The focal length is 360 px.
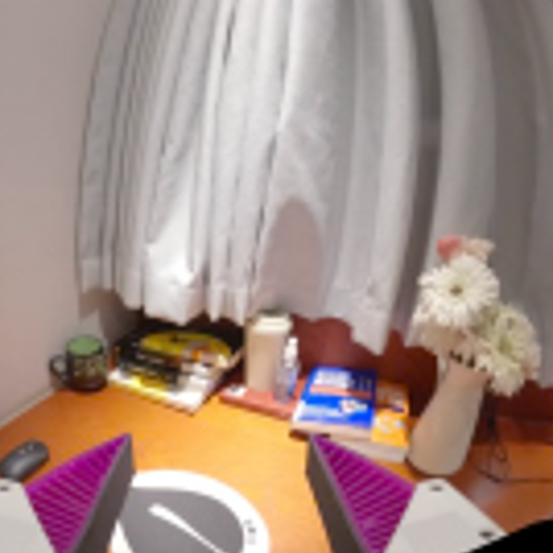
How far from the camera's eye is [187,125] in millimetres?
578

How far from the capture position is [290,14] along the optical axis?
507mm

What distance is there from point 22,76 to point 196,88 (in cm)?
31.4

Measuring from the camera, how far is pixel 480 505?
0.444 meters

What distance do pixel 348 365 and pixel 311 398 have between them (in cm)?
15.3

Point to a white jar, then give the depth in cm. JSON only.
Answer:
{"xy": [270, 356], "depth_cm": 69.7}

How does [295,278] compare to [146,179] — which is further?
[295,278]

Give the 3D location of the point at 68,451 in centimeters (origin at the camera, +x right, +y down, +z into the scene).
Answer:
(-34.2, 29.6, 48.1)

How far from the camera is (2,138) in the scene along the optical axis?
0.430 metres

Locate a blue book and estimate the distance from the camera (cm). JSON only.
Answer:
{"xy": [336, 389], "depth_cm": 70.1}

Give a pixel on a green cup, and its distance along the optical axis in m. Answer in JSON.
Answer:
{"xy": [80, 361], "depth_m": 0.622}

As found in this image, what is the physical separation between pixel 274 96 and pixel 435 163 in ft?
0.978

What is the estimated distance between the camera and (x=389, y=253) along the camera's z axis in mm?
555

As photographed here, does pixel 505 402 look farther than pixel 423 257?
Yes

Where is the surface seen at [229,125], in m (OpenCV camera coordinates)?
(-0.069, -0.247, 0.551)

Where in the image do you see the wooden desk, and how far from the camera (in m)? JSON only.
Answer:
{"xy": [249, 447], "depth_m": 0.582}

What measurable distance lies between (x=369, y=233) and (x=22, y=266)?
64.7 cm

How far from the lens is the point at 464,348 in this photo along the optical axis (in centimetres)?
45.2

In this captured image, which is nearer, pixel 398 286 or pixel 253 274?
pixel 398 286

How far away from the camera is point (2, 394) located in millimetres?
493

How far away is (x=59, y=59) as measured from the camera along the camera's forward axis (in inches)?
19.69

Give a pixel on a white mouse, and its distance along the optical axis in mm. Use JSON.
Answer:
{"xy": [22, 460], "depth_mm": 403}
